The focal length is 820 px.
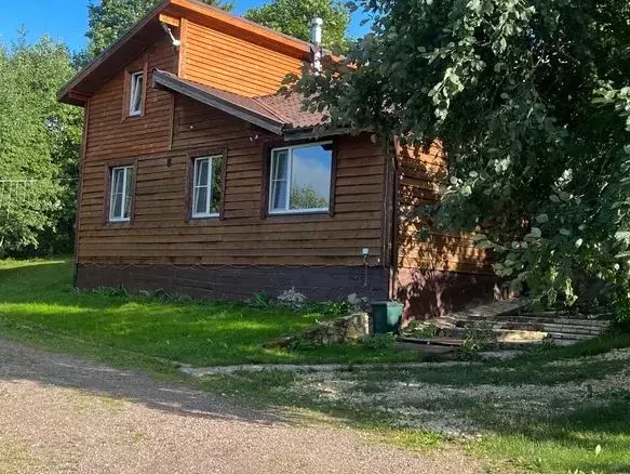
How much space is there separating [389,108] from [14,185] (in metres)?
24.8

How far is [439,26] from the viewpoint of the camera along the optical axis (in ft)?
23.6

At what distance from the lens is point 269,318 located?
49.2 feet

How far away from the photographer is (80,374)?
9.86 m

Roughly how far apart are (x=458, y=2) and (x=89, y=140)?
18.1m

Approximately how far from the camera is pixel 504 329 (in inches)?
542

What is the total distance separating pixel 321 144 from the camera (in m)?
16.4

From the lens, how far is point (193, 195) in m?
19.5

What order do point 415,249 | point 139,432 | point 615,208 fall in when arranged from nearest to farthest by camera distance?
point 615,208, point 139,432, point 415,249

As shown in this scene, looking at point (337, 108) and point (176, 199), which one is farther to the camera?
point (176, 199)

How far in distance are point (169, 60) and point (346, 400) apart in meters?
14.4

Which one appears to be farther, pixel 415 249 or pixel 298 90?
pixel 415 249

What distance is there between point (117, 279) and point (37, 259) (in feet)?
57.1

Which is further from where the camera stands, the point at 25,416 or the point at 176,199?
the point at 176,199

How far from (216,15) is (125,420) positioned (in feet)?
50.9

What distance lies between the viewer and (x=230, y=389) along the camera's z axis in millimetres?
9141

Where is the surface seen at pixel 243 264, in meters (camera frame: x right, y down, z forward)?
(-1.54, 0.60, 17.89)

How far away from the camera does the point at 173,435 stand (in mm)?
6614

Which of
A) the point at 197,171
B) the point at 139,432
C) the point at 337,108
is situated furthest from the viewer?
the point at 197,171

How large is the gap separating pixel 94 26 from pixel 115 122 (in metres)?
32.6

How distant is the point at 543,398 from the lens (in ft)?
28.5

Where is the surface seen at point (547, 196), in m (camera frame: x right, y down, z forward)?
(2.19, -0.38, 7.62)

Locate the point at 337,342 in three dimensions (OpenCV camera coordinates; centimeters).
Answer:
(37, 169, 1317)
